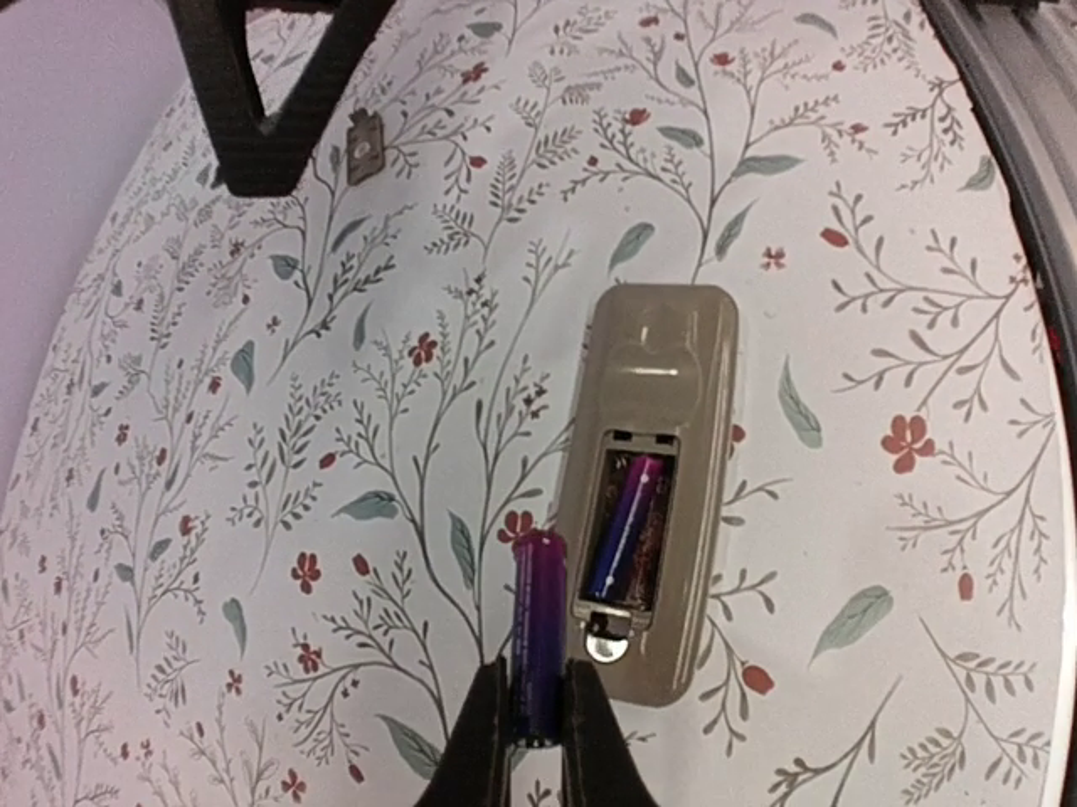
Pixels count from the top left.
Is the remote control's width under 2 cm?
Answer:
nope
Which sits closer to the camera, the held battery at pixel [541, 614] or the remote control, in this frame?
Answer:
the held battery
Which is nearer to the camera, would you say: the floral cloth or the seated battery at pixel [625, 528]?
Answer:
the seated battery
